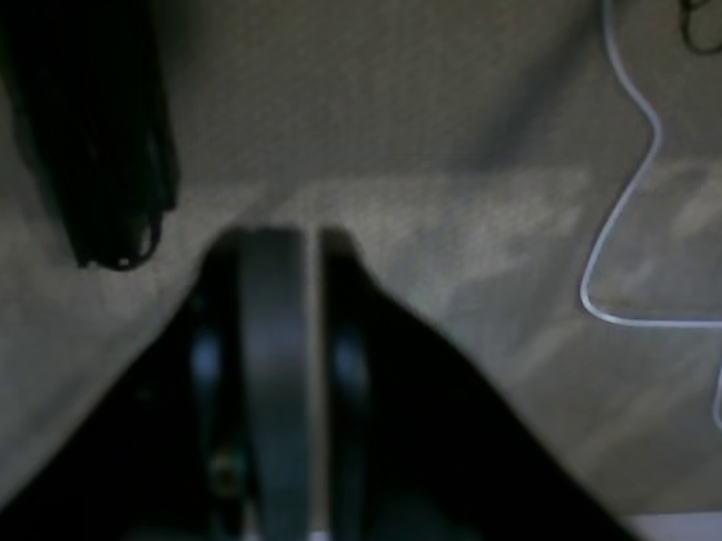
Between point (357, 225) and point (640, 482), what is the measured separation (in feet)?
1.99

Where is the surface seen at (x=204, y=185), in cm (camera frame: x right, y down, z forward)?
(-14.8, -7.9, 70.8)

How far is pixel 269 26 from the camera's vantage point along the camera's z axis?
63.5 cm

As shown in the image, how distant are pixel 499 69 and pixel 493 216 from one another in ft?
0.49

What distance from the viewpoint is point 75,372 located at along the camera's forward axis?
2.655ft

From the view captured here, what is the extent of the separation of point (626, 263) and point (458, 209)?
20.2 centimetres

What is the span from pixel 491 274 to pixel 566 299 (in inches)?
3.81

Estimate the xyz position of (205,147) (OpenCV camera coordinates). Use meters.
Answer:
(-0.141, -0.109, 0.686)

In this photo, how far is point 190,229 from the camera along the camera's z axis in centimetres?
73.3

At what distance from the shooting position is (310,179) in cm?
72.1

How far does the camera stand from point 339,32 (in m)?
0.65

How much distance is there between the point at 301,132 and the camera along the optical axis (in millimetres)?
693

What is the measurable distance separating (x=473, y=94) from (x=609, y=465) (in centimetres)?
58.6

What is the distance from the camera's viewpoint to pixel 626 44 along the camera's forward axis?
69.0 cm

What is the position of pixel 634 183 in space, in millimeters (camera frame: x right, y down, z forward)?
(265, -82, 771)

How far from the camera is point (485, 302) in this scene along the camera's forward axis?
83.3cm

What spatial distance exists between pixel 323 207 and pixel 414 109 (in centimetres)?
12.5

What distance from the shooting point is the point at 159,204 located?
66.3 centimetres
